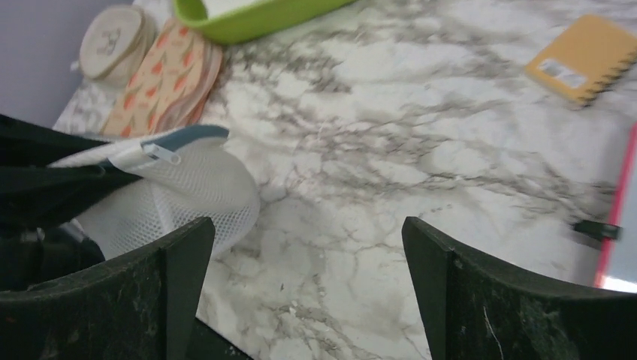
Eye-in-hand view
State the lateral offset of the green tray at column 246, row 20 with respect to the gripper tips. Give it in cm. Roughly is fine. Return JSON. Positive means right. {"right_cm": -10}
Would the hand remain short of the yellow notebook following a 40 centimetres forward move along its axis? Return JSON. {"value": false}
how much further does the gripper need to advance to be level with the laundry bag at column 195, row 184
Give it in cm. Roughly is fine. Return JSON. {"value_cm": 9}
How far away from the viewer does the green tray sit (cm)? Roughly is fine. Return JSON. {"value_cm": 49}
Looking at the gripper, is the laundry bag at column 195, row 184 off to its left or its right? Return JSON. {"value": "left"}
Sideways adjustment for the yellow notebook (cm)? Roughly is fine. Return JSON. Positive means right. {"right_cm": 33}
